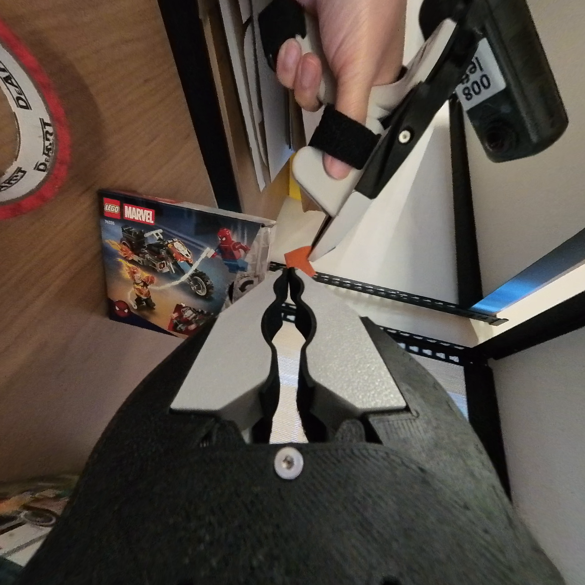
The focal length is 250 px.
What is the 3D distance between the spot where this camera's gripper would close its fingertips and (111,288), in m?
0.18

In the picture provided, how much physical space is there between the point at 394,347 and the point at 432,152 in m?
1.25

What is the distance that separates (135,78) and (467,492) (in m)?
0.33

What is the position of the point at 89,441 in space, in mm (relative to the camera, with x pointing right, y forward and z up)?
(-213, 257, -156)

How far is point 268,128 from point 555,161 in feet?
1.79

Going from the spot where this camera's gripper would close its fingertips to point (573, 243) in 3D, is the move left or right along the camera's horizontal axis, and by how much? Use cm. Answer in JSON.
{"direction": "right", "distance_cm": 43.7}

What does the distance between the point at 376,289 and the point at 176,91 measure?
0.56 metres

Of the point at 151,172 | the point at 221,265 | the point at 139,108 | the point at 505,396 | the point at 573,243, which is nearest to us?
the point at 221,265

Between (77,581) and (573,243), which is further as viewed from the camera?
(573,243)

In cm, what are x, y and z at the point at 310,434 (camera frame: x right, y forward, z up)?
(3.5, 47.4, -27.5)

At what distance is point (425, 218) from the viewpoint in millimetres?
814

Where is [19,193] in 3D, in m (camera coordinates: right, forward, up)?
(-0.156, 0.140, 0.056)

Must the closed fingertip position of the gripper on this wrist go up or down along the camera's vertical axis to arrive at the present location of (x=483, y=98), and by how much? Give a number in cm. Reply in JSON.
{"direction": "up", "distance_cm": 11.6}

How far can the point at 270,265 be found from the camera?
26.87 inches

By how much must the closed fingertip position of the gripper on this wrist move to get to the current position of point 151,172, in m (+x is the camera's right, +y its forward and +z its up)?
(-0.144, 0.101, 0.111)

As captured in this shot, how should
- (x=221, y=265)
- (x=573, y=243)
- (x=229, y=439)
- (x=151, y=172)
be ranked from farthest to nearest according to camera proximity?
1. (x=573, y=243)
2. (x=151, y=172)
3. (x=221, y=265)
4. (x=229, y=439)

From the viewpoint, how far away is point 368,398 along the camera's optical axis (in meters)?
0.07

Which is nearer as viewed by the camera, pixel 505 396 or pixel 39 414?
pixel 39 414

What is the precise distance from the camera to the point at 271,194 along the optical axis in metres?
0.66

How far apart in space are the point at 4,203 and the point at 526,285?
2.298 feet

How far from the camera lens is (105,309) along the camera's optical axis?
23.9 cm

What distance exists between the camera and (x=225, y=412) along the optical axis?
0.06 metres

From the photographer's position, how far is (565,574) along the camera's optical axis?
0.32 m

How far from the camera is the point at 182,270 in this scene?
8.21 inches

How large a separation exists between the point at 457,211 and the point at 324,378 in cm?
92.4

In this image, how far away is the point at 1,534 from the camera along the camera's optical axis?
0.413 feet

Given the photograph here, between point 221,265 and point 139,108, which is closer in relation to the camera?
point 221,265
